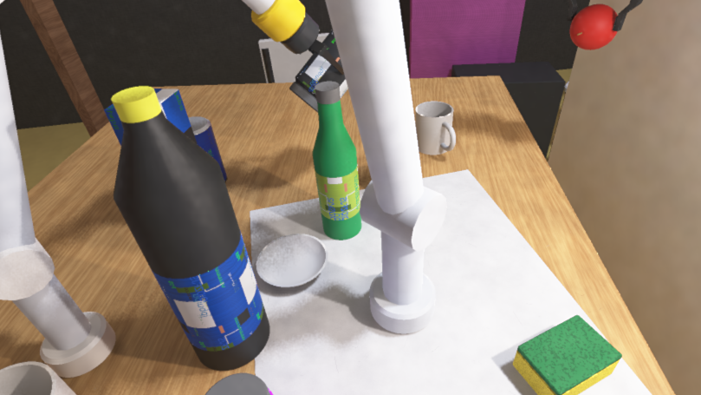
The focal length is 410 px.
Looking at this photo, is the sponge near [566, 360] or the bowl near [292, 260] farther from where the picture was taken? the bowl
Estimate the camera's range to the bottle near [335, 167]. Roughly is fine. 0.53 m
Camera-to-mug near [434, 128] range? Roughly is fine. 0.75 m
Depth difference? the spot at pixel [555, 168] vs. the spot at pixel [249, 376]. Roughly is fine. 0.81 m
